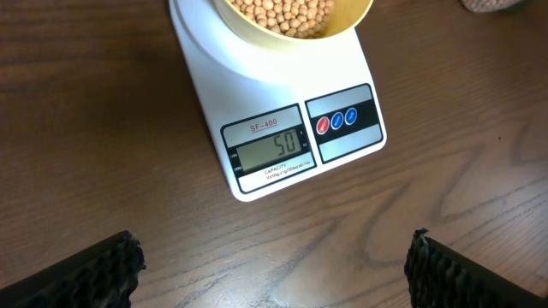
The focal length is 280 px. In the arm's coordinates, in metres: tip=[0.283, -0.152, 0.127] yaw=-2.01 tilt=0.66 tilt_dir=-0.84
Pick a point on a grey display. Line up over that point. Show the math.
Grey display: pixel (276, 146)
Where the gripper would land: (225, 219)
Gap right in the image ~ 0.036 m
Gap up in the image ~ 0.058 m
Image right, in the arm's axes = (cos(yaw), sin(yaw)) = (cos(-2.01), sin(-2.01)) = (-0.425, -0.905)
Image up, in the arm's axes = (-sin(yaw), cos(yaw)) = (0.905, -0.425)
Move = gap right * image right + gap up * image up = 0.036 * (-0.425, -0.905) + 0.058 * (0.905, -0.425) = (0.037, -0.057) m
New position = tip + move = (0.283, -0.152) + (0.037, -0.057) = (0.320, -0.209) m
Length of the move = sqrt(0.037**2 + (-0.057)**2) = 0.068 m
Lined up before the move (within 0.02 m)? 0.068 >= 0.02, so no
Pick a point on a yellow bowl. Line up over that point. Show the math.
Yellow bowl: pixel (255, 31)
Where the gripper would land: (225, 219)
Gap right in the image ~ 0.004 m
Gap up in the image ~ 0.117 m
Image right, in the arm's axes = (cos(yaw), sin(yaw)) = (cos(-2.01), sin(-2.01)) = (-0.425, -0.905)
Image up, in the arm's axes = (-sin(yaw), cos(yaw)) = (0.905, -0.425)
Move = gap right * image right + gap up * image up = 0.004 * (-0.425, -0.905) + 0.117 * (0.905, -0.425) = (0.104, -0.053) m
New position = tip + move = (0.283, -0.152) + (0.104, -0.053) = (0.387, -0.205) m
Length of the move = sqrt(0.104**2 + (-0.053)**2) = 0.117 m
Lined up before the move (within 0.02 m)? 0.117 >= 0.02, so no
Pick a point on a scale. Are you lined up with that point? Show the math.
Scale: pixel (289, 102)
Where the gripper would land: (225, 219)
Gap right in the image ~ 0.044 m
Gap up in the image ~ 0.094 m
Image right, in the arm's axes = (cos(yaw), sin(yaw)) = (cos(-2.01), sin(-2.01)) = (-0.425, -0.905)
Image up, in the arm's axes = (-sin(yaw), cos(yaw)) = (0.905, -0.425)
Move = gap right * image right + gap up * image up = 0.044 * (-0.425, -0.905) + 0.094 * (0.905, -0.425) = (0.066, -0.080) m
New position = tip + move = (0.283, -0.152) + (0.066, -0.080) = (0.349, -0.232) m
Length of the move = sqrt(0.066**2 + (-0.080)**2) = 0.104 m
Lined up (within 0.02 m)? 0.104 >= 0.02, so no
